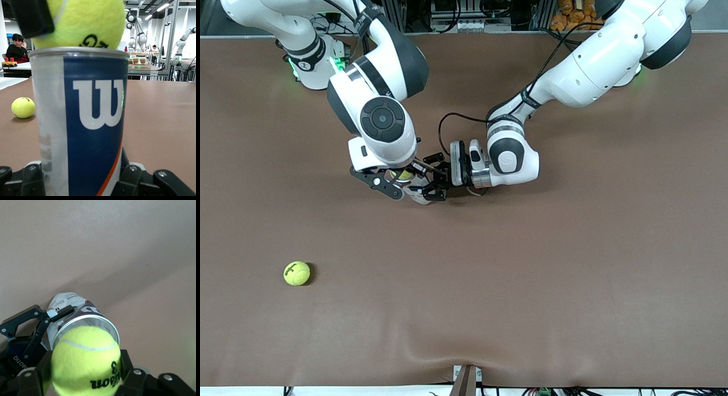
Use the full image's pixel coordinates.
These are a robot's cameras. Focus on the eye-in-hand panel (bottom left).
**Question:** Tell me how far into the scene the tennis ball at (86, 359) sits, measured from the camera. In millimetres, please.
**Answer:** About 124mm from the camera.

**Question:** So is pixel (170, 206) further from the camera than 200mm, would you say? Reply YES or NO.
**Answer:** YES.

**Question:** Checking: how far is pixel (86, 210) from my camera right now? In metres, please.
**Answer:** Approximately 0.324m.

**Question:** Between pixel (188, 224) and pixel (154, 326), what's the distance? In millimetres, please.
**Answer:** Approximately 271mm.

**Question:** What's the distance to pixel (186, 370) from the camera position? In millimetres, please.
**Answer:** About 511mm from the camera.

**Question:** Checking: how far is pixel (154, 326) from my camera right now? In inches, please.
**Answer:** Looks like 17.2in.

